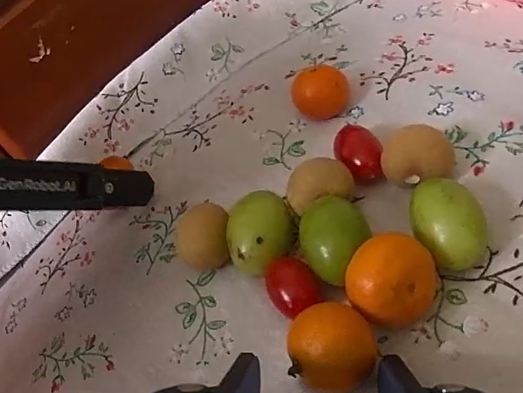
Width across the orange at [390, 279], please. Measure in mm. 31 mm.
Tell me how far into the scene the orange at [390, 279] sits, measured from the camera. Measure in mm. 162 mm.
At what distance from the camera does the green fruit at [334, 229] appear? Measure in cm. 18 cm.
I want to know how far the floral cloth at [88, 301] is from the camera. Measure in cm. 24 cm.
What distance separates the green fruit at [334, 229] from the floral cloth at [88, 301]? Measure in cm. 14 cm.
